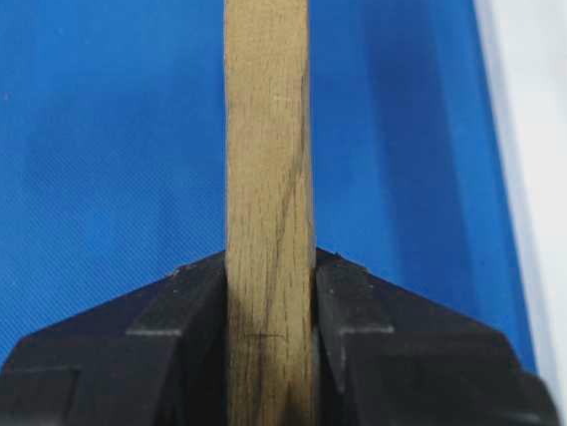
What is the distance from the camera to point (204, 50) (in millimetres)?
263

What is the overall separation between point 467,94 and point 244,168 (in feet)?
0.545

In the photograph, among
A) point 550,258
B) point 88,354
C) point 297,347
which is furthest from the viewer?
point 550,258

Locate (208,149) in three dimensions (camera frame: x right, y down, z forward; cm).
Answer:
(-2.9, -2.4, 24.9)

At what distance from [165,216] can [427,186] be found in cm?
10.0

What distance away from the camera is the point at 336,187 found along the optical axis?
0.247 meters

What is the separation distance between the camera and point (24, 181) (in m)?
0.243

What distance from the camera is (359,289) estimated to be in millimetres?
106

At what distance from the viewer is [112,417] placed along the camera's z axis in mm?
66

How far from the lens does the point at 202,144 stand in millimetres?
250

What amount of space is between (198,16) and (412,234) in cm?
12.4

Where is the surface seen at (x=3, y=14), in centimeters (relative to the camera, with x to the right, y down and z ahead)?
(-11.6, -8.2, 27.0)

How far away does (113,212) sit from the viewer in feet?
0.789

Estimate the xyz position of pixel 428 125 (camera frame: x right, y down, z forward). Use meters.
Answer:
(0.058, -0.035, 0.258)

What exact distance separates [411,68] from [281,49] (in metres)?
0.151

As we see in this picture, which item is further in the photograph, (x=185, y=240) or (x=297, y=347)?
(x=185, y=240)

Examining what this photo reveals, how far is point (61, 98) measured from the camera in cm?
25.7

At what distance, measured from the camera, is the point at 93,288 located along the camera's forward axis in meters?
0.231

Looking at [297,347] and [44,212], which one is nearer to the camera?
[297,347]

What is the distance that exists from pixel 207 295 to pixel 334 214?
0.474 feet

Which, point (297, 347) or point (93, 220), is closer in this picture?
point (297, 347)

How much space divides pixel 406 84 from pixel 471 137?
0.034m

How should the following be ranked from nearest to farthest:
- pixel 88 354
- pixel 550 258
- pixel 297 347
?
pixel 88 354, pixel 297 347, pixel 550 258
